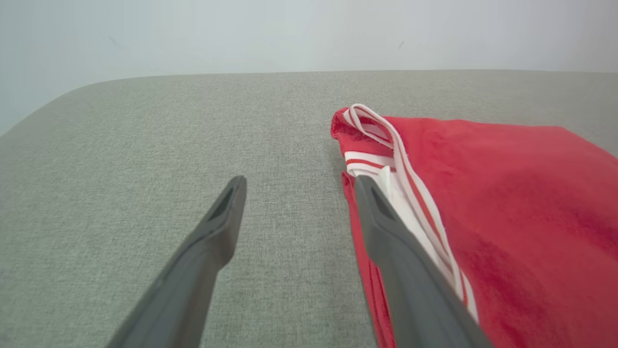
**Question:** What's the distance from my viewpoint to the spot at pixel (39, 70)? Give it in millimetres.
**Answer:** 541

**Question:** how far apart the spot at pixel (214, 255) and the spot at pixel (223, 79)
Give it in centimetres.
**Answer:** 34.7

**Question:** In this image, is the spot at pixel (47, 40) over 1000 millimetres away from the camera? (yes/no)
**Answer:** no

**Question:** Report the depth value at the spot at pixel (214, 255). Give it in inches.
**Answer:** 3.1

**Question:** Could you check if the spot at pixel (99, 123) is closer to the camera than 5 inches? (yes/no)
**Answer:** no

